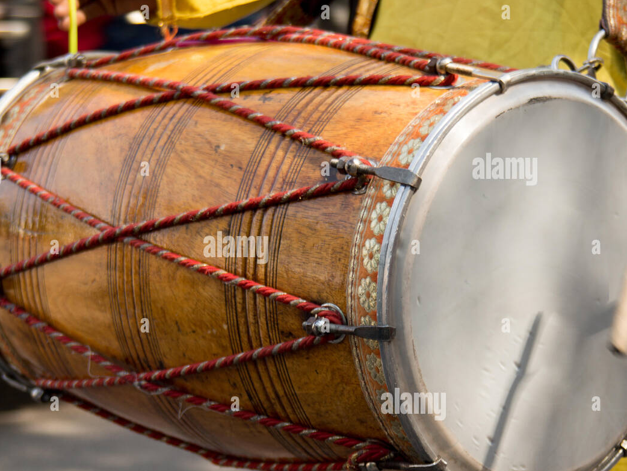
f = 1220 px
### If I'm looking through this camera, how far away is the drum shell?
About 1061 mm

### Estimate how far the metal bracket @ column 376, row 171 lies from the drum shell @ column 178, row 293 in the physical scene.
About 218 mm

